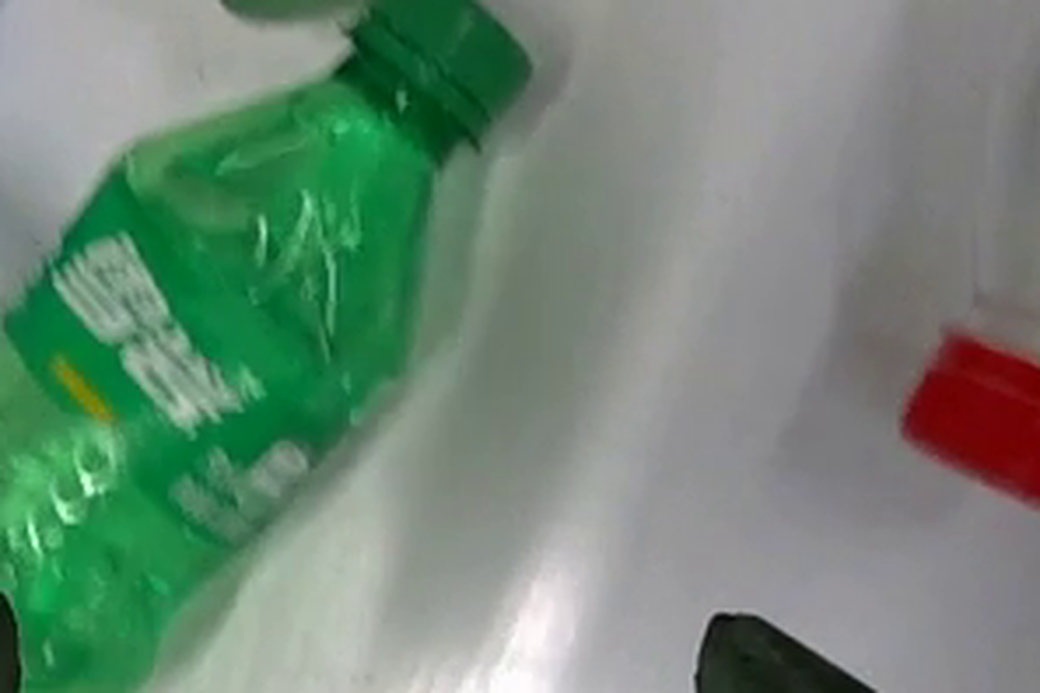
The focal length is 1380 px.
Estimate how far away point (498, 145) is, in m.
0.264
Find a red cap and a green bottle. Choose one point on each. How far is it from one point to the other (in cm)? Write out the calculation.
Red cap: pixel (1010, 418), depth ≈ 20.6 cm
Green bottle: pixel (222, 313), depth ≈ 22.1 cm
Difference across the image ≈ 12.2 cm
Depth difference = 22.1 - 20.6 = 1.5 cm
Straight-line distance = √(difference across the image² + depth difference²) = √(12.2² + 1.5²) = 12.3 cm
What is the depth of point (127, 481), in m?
0.224
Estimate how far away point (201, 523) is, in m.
0.231
